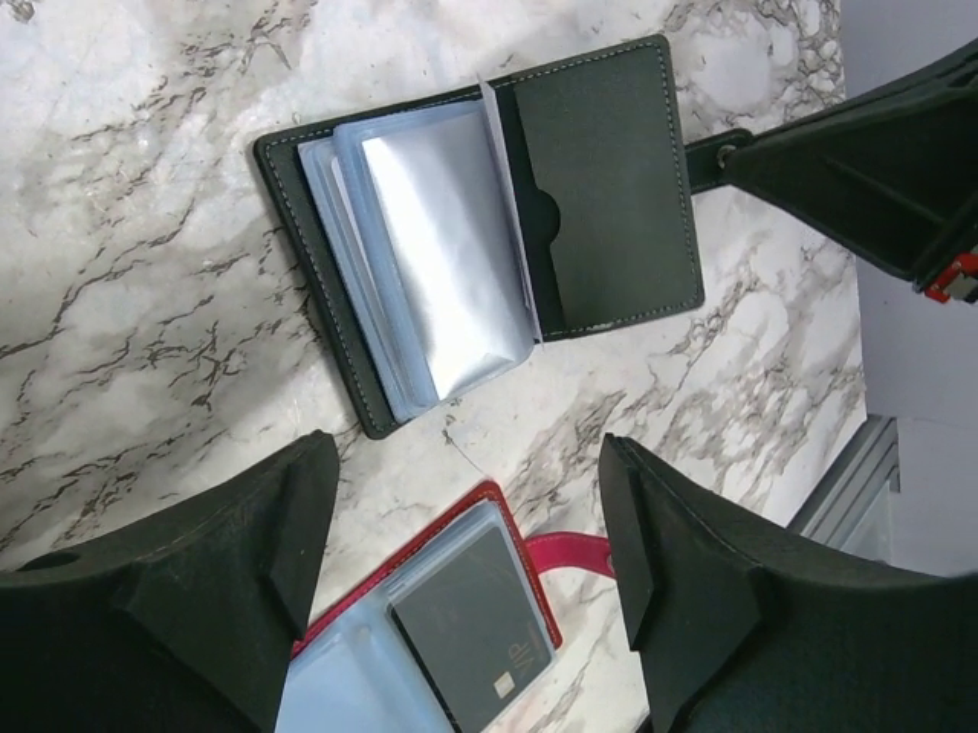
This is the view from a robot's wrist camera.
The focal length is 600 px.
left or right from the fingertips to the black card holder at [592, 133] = right
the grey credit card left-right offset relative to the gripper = left 0.4 centimeters
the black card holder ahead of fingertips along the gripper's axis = 12.6 centimeters
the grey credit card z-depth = 24.2 centimeters
